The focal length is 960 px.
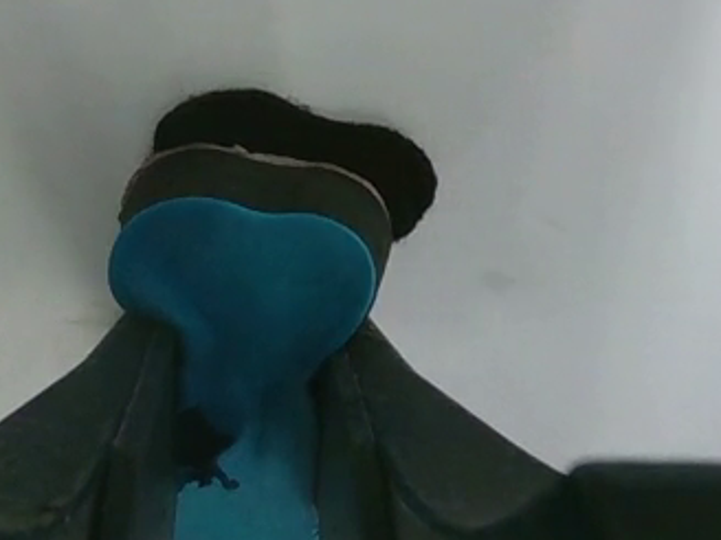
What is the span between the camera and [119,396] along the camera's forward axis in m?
0.099

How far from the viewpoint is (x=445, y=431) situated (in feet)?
0.304

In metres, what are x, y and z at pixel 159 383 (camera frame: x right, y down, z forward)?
(-0.023, 0.013, 0.108)

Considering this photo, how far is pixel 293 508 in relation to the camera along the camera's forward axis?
145mm

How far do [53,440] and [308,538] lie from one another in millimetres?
73

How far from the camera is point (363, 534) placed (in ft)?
0.277

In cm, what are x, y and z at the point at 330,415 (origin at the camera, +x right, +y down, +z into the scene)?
(-0.4, 1.7, 11.2)

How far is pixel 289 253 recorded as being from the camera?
11.5cm

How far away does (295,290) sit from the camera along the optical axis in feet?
0.384

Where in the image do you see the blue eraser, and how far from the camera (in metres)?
(245, 284), 0.117 metres

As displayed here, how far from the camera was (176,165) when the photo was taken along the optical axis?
0.118 m

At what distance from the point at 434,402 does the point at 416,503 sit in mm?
29

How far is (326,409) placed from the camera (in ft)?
0.392
